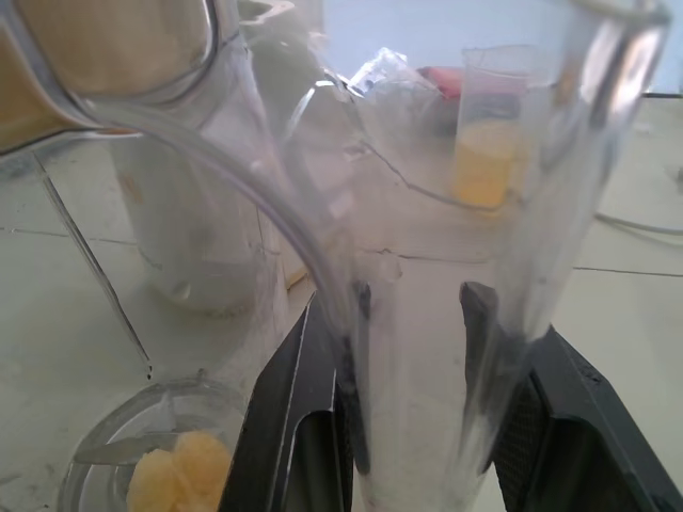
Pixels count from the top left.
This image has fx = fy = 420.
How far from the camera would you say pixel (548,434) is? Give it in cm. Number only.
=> 6.1
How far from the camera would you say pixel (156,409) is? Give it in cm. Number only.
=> 16.3
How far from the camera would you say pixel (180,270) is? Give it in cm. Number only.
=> 20.5
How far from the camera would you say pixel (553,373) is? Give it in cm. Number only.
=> 6.7
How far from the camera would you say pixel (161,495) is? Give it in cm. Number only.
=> 12.8
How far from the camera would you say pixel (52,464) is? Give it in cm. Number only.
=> 16.6
